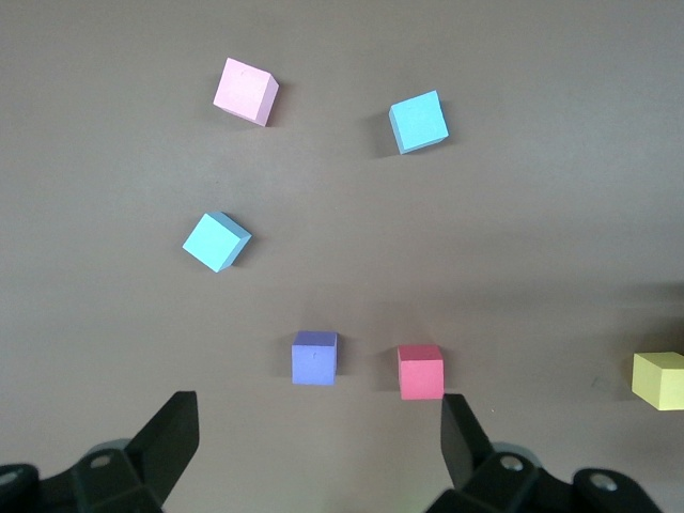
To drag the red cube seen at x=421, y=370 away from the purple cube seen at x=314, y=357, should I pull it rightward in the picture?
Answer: yes
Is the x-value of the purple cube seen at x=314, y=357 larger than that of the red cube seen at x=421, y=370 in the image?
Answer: no
